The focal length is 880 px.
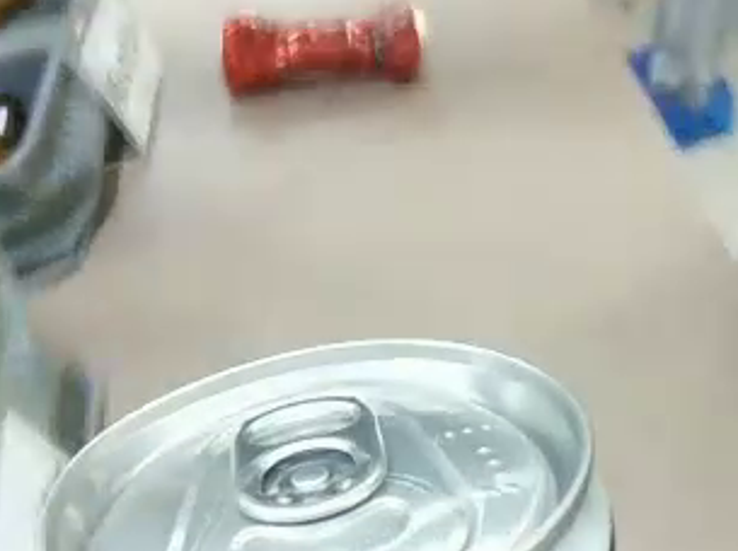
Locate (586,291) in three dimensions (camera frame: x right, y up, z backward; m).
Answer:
(0.106, -0.006, -0.419)

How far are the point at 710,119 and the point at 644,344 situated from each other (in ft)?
5.432

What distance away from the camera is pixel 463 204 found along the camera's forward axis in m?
0.469

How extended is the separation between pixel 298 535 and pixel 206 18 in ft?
1.945

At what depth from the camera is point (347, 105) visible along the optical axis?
54.1cm

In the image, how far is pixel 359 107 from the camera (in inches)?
21.16

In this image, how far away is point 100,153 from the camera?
0.472 m

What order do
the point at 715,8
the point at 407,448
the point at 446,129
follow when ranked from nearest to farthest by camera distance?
the point at 407,448
the point at 446,129
the point at 715,8

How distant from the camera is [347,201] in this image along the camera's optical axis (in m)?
0.474

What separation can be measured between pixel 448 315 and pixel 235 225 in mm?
128

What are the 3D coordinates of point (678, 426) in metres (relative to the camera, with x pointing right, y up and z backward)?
(0.135, -0.063, -0.361)

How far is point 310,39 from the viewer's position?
0.528 meters

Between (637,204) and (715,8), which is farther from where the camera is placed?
(715,8)

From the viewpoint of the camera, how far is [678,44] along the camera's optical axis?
1.829 metres

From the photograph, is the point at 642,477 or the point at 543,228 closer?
the point at 642,477

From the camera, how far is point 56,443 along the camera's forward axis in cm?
32.7

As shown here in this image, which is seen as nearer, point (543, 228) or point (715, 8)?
point (543, 228)

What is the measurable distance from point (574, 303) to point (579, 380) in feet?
0.157

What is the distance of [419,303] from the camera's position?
418mm

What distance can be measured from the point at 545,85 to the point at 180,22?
0.277 m

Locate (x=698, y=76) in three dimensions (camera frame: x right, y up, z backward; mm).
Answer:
(730, 461, -1849)

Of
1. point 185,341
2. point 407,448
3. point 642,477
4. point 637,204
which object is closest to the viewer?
point 407,448

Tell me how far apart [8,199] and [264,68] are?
18.9cm
